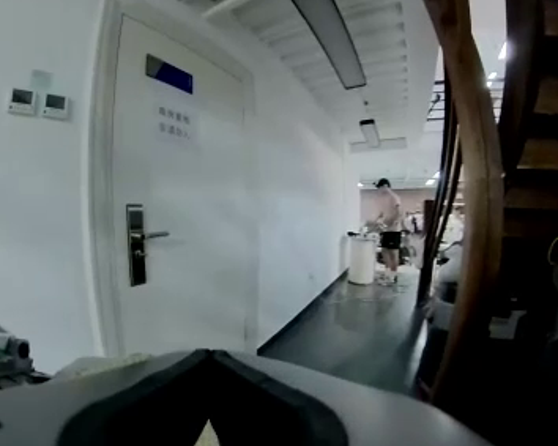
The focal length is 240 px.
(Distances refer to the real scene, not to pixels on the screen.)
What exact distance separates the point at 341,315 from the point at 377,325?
0.395m

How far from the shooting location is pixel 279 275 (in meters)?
1.959

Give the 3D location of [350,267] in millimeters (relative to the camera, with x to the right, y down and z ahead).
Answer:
(1177, 700, 3891)

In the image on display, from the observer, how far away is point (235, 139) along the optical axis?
1414 mm

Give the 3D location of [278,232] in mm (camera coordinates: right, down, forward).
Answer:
(-4, 75, 1918)

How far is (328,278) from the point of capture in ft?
10.922

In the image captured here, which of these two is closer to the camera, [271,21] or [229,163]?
[229,163]

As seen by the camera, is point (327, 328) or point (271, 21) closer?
point (271, 21)

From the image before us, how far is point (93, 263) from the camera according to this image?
654mm

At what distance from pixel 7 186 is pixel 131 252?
20.16 inches

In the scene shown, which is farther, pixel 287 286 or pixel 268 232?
pixel 287 286

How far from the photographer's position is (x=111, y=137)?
0.717 metres

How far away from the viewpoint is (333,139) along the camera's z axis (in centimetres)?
352.1

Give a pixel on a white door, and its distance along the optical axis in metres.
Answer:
[175, 237], 1.012 metres

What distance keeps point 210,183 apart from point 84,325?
903 millimetres

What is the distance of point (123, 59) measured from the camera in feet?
2.438

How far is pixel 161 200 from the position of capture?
3.087 feet

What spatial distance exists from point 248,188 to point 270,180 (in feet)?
1.045
